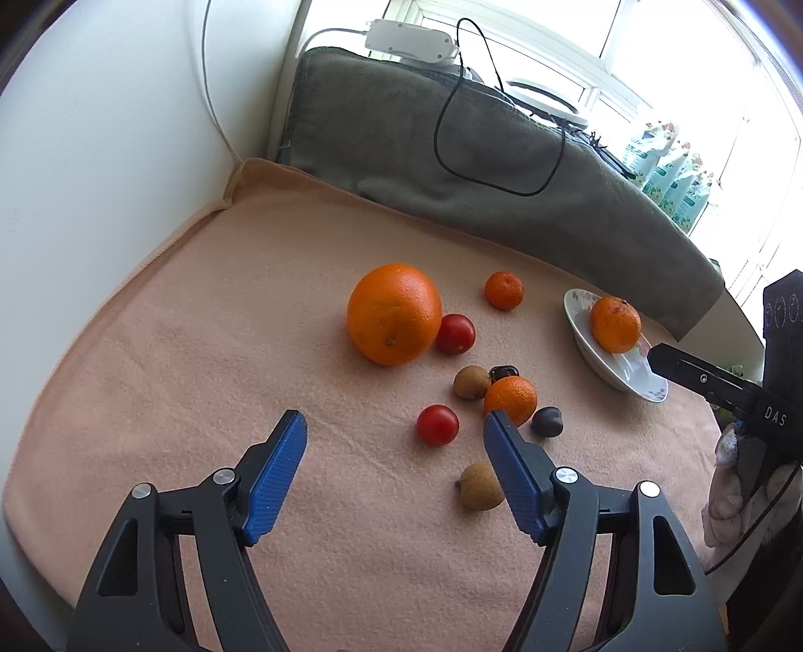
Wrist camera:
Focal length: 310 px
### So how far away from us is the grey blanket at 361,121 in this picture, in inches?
approx. 12.0 inches

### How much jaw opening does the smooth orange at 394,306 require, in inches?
approx. 2.5 inches

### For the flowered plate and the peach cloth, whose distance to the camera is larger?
the flowered plate

